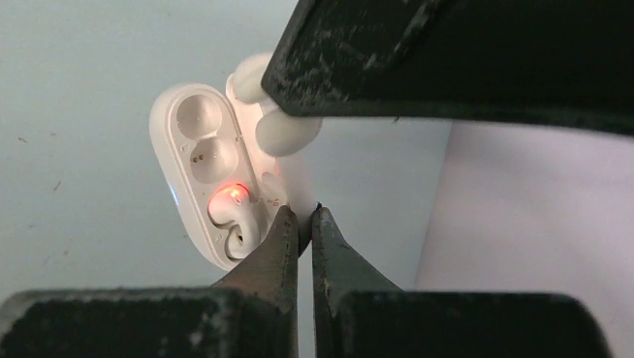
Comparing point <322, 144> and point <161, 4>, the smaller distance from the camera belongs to point <161, 4>.
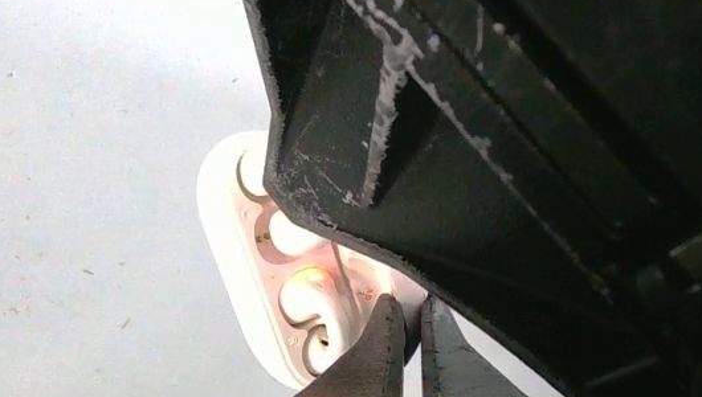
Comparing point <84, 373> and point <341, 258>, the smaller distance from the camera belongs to point <341, 258>.
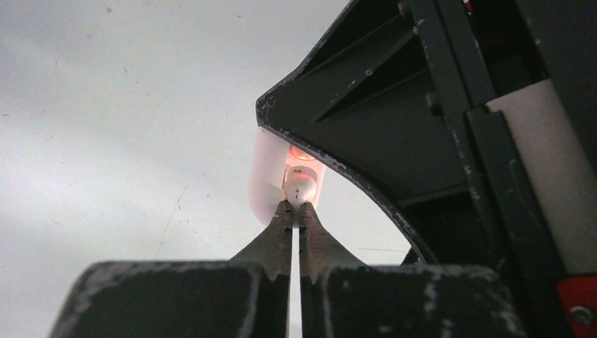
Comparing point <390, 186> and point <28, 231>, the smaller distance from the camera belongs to point <390, 186>.
